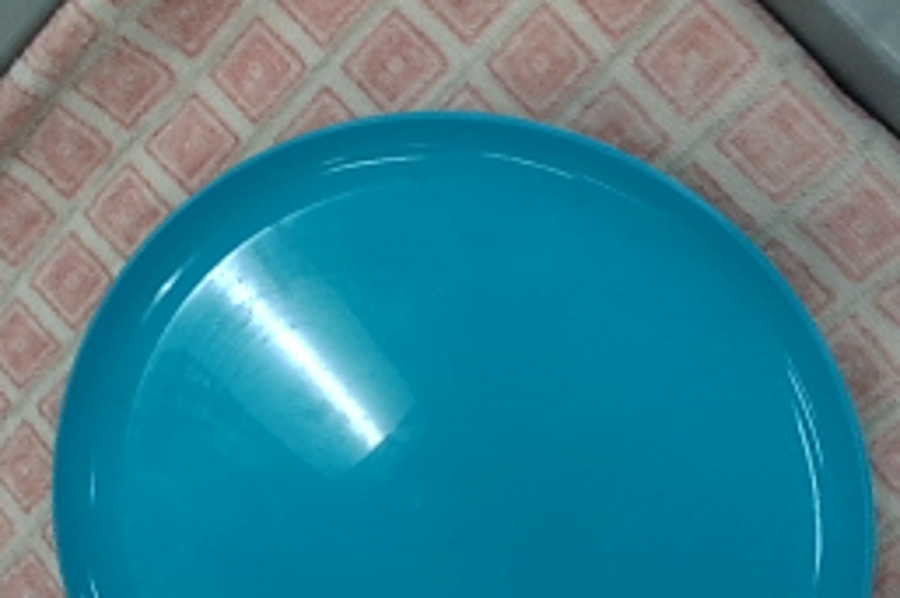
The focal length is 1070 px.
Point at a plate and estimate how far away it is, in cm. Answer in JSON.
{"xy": [464, 473], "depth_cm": 23.4}
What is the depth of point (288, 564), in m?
0.246
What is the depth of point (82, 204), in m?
0.251
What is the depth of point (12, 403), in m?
0.265
